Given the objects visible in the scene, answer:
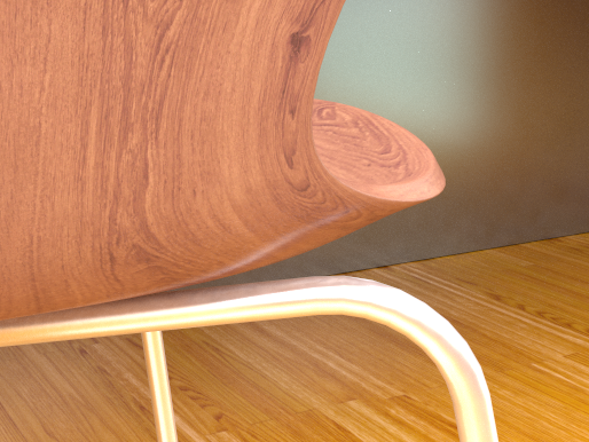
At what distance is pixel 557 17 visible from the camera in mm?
1752

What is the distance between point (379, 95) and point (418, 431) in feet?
2.20

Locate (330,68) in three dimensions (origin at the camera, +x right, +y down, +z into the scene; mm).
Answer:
(55, -234, 1539)

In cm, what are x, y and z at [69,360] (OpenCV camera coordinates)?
(-28, 17, 126)

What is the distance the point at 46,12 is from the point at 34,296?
8 centimetres

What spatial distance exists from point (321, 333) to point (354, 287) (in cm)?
104

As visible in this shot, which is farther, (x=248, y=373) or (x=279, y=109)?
(x=248, y=373)

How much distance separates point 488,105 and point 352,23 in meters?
0.31

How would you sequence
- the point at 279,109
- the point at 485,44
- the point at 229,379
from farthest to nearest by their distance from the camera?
the point at 485,44
the point at 229,379
the point at 279,109

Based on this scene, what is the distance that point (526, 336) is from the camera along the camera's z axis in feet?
4.42

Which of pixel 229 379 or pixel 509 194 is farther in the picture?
pixel 509 194

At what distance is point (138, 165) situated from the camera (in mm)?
257

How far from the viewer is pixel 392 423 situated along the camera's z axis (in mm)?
1086

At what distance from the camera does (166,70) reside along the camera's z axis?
251 mm

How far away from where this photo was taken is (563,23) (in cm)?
176

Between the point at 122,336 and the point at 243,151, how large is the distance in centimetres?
111

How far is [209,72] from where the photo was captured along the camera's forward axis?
0.26 meters

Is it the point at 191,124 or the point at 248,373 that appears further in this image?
the point at 248,373

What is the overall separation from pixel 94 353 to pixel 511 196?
825 mm

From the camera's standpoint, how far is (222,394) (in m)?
1.16

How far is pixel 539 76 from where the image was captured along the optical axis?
5.76 feet

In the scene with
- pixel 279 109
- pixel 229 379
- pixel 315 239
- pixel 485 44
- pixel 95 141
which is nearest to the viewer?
pixel 95 141

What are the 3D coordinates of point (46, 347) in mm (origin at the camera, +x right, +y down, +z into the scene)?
(-315, 160, 1303)
